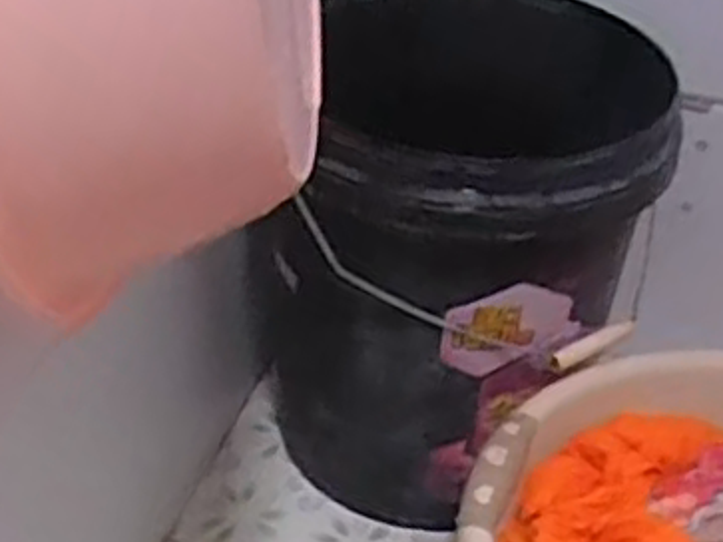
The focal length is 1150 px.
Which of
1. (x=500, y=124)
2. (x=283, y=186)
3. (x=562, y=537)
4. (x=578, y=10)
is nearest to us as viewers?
(x=283, y=186)

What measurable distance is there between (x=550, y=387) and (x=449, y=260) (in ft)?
0.517

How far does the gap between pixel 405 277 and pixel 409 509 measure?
25.7cm

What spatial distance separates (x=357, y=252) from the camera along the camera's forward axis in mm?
823

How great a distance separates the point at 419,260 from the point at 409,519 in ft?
0.947

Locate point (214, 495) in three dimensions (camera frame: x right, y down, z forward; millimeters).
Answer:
(-131, 200, 1020)

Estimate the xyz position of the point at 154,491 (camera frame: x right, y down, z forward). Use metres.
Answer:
(-0.149, 0.158, 0.820)

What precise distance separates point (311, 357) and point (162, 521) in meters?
0.174

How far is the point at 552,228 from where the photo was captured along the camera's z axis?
31.17 inches

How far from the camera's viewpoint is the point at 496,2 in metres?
0.992

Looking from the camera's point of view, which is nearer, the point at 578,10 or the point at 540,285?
the point at 540,285

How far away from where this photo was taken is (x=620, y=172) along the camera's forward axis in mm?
784

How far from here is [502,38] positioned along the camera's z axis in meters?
1.012

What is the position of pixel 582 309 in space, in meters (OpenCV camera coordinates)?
(0.166, 0.029, 0.876)

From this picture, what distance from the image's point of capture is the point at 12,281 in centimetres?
41.2

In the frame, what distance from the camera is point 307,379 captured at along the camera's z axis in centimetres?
93.9

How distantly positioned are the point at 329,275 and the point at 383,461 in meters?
0.200

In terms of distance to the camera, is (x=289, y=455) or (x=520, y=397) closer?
(x=520, y=397)

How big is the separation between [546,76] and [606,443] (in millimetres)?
343

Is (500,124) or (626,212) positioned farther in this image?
(500,124)

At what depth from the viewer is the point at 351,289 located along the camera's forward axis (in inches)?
33.17

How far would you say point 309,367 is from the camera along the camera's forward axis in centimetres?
92.6

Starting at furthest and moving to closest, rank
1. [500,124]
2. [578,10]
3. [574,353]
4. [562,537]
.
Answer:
[500,124] → [578,10] → [574,353] → [562,537]
